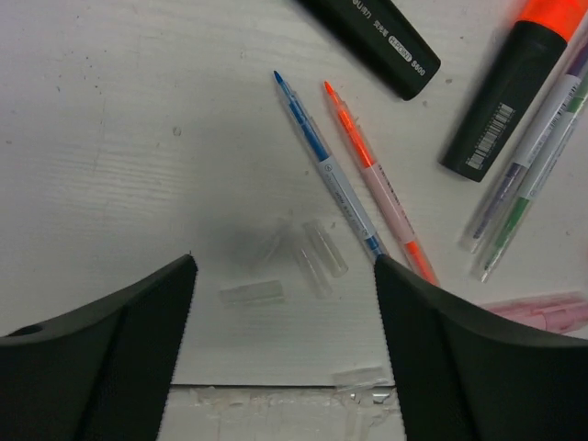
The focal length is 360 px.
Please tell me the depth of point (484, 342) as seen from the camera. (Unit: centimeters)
Approx. 6.5 centimeters.
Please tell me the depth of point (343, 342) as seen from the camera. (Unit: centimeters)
Approx. 21.5 centimeters.
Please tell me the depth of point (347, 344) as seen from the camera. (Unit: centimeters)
Approx. 21.6 centimeters.
